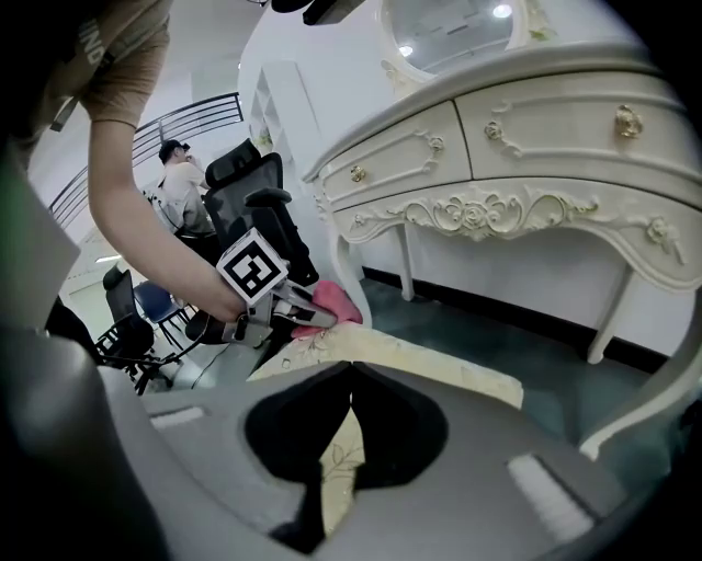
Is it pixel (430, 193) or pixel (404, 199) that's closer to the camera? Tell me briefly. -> Between pixel (430, 193) and pixel (404, 199), the lens is nearest to pixel (430, 193).
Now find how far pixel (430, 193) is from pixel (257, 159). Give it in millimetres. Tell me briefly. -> Taking depth into account, pixel (257, 159) and pixel (430, 193) are 939 mm apart.
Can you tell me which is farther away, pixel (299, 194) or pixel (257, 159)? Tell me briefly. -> Of pixel (299, 194) and pixel (257, 159), the one with the larger depth is pixel (299, 194).
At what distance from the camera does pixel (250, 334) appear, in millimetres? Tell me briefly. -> Pixel (250, 334) is at a depth of 215 mm.
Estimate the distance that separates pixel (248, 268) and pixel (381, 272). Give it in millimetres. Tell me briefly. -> The 3D distance between pixel (248, 268) and pixel (381, 272) comes to 1098 mm.
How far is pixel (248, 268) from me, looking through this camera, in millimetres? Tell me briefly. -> Seen from the camera, pixel (248, 268) lies at a depth of 178 mm.
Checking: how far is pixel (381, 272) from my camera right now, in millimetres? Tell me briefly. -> The z-distance from the camera to pixel (381, 272) is 1221 mm.
